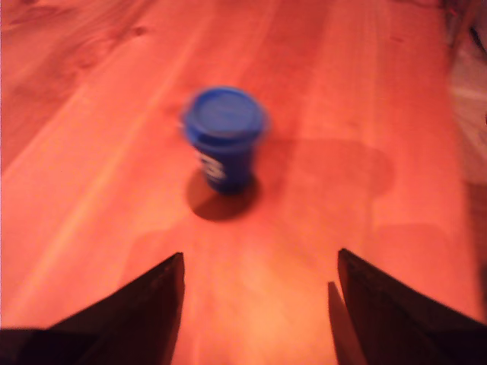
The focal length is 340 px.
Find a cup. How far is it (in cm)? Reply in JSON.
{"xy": [224, 121], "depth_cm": 13.2}
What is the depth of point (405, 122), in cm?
19.5
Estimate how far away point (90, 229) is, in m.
0.152
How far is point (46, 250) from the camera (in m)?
0.145
